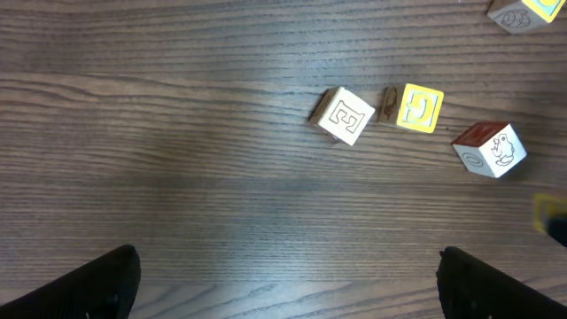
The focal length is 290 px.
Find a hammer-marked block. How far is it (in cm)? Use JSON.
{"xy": [343, 113], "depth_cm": 19.5}
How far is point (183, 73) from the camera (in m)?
0.208
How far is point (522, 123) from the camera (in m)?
0.245
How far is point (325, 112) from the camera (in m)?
0.195
